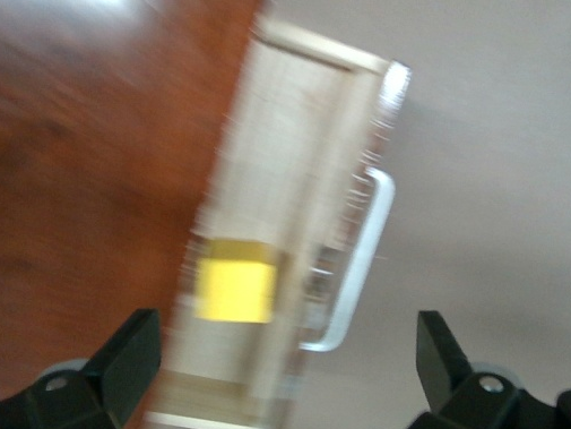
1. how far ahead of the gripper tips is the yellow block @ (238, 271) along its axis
The yellow block @ (238, 271) is 179 millimetres ahead.
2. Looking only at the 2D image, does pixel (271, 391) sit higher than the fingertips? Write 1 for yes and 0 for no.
0.
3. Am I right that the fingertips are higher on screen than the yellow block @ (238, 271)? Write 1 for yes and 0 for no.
0.
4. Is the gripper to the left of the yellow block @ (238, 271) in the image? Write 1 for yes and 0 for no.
0
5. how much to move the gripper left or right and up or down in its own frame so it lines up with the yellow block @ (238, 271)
Move the gripper 51 millimetres left and 35 millimetres down.
